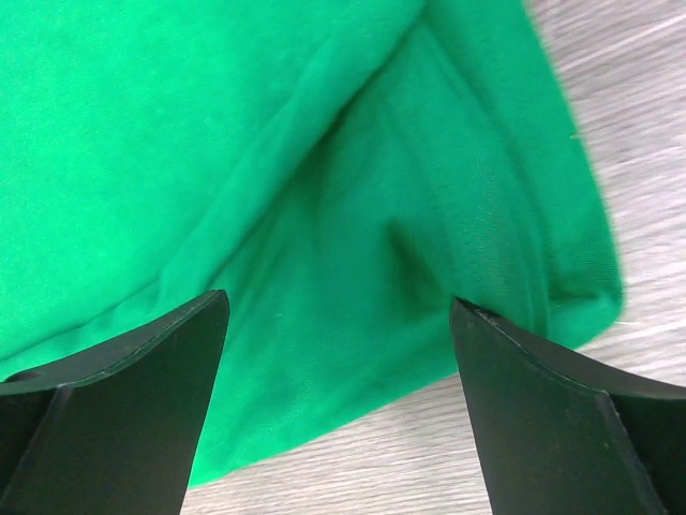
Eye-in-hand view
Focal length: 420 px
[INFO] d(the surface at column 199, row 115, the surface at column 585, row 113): 14.2 cm
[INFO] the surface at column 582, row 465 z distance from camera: 6.9 cm
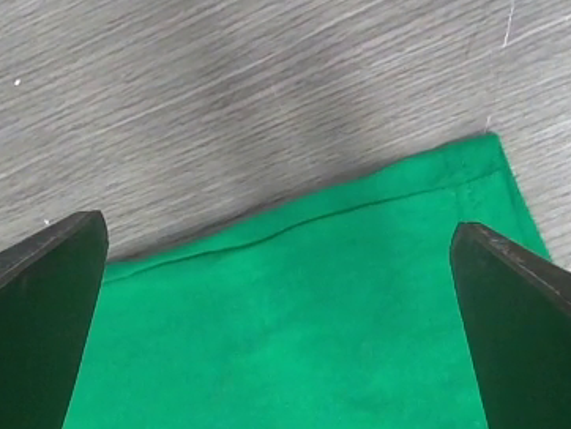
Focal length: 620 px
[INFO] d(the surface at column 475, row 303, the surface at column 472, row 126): 10.8 cm
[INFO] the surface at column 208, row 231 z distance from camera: 24.5 cm
